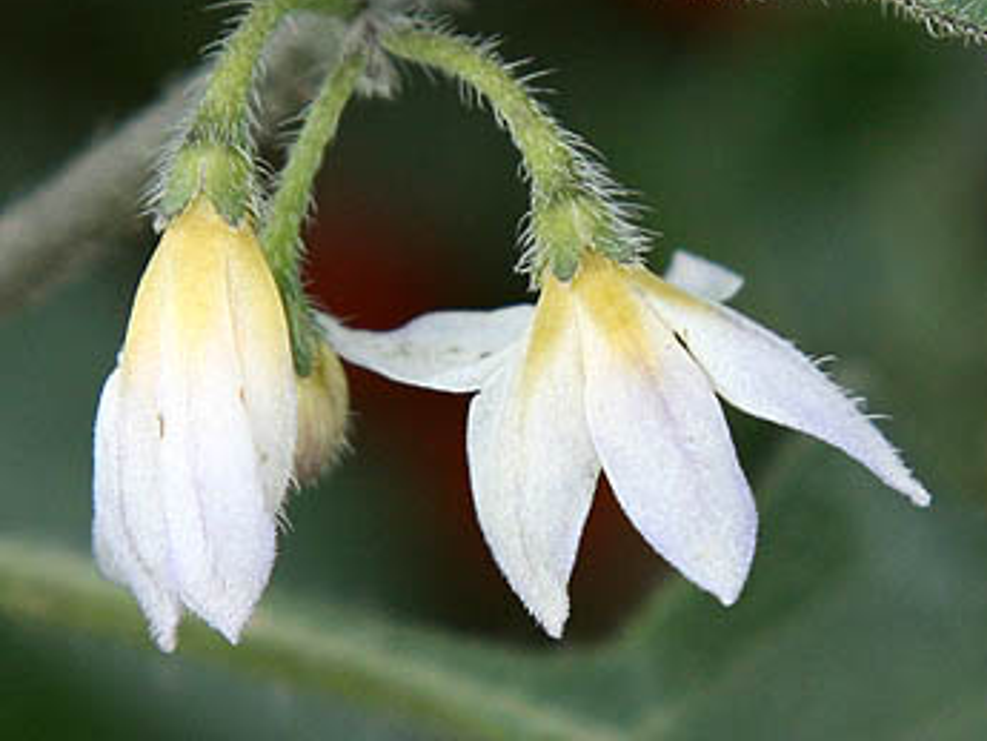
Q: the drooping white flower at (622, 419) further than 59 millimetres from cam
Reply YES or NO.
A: YES.
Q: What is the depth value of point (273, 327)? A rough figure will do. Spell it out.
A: Ninety millimetres.
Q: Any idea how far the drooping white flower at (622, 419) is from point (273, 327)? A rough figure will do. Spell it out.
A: Eight millimetres.
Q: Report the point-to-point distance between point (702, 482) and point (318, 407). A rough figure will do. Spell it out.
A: Nine millimetres.
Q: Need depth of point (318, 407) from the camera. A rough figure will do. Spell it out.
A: Ninety-three millimetres.
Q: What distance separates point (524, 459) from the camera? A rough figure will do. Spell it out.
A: Ninety-one millimetres.
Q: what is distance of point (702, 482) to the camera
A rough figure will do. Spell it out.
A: Ninety millimetres.
